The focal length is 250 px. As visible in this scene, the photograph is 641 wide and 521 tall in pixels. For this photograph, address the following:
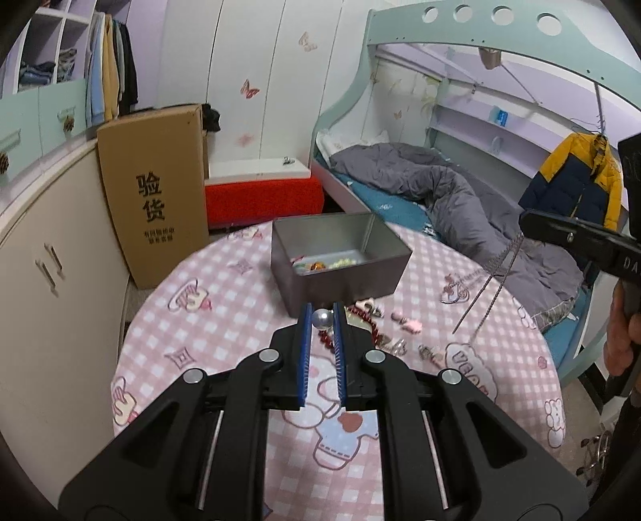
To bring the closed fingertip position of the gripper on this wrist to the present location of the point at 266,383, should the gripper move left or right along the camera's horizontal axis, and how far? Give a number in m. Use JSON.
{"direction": "left", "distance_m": 0.018}

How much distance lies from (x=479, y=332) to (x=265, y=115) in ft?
5.43

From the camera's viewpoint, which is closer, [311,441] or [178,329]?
[311,441]

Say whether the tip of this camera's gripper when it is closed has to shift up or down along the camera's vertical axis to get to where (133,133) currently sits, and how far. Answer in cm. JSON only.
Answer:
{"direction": "up", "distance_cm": 45.1}

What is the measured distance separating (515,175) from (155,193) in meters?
2.19

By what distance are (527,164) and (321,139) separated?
1.53 meters

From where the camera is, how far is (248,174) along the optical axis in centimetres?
137.2

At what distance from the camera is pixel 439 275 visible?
0.35 metres

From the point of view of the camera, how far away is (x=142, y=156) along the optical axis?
27.77 inches

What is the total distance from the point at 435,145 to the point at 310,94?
52.20 inches

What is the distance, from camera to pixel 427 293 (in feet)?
1.04

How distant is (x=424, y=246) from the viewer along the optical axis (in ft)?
1.34

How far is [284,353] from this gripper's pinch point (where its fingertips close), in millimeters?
49

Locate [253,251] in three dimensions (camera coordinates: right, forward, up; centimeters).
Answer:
(-9.5, 33.5, -0.5)

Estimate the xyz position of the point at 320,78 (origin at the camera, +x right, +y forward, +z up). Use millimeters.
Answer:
(-13, 1421, 1166)

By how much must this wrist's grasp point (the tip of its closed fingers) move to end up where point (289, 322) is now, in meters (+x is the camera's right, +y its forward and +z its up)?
(-0.036, 0.124, -0.045)

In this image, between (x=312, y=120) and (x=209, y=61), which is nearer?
(x=209, y=61)

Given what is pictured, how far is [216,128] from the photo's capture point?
1.24 metres

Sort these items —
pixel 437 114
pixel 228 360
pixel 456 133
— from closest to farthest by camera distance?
1. pixel 228 360
2. pixel 456 133
3. pixel 437 114

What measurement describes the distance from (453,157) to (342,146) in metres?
1.08

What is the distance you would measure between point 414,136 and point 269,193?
1.47m

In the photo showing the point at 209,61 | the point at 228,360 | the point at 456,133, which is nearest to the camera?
the point at 228,360

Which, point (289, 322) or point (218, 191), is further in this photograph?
point (218, 191)

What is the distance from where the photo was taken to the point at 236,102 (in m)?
1.32

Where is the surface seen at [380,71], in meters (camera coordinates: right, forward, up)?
(0.448, 1.517, 1.353)

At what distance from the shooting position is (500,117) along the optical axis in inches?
51.29

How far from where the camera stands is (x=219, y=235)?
146.3 cm
